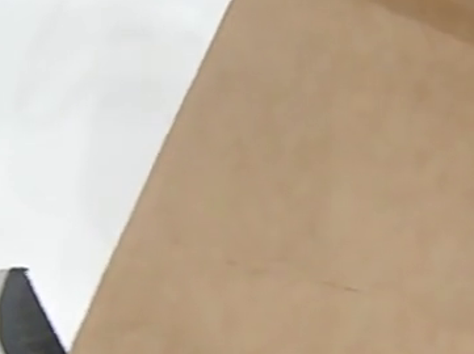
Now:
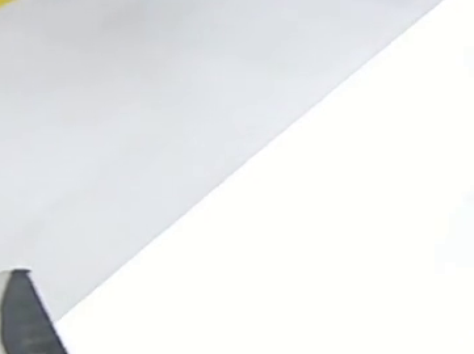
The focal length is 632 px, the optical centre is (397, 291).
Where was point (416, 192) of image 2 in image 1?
out of view
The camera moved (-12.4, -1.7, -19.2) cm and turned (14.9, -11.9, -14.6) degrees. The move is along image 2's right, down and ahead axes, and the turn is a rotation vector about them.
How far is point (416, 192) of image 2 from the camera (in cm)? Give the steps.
Match in image 1: out of view, so can't triangulate
Depth ≈ 44.5 cm
